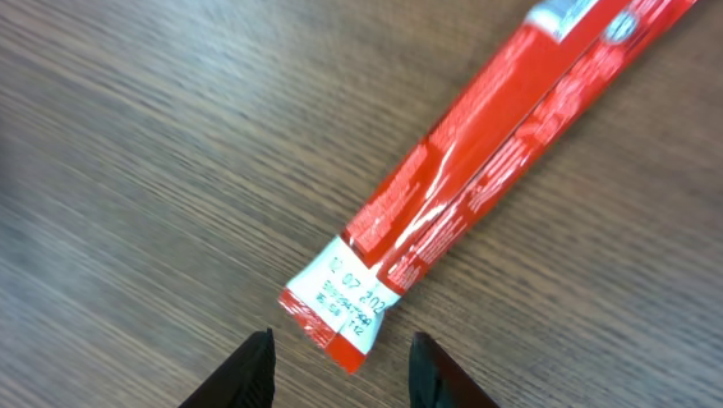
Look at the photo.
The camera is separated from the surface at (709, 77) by 121 mm.
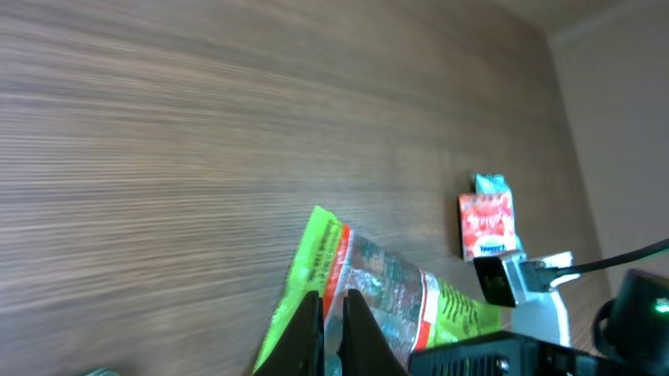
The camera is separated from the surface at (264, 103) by 267 mm.
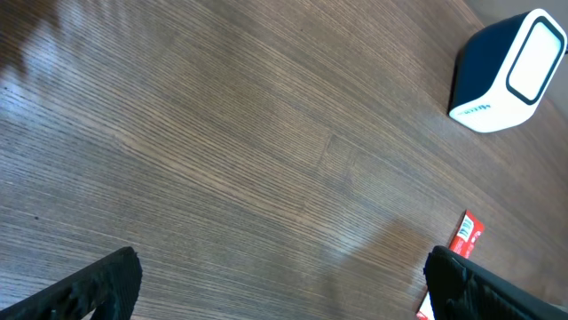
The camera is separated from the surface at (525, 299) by 62 mm.
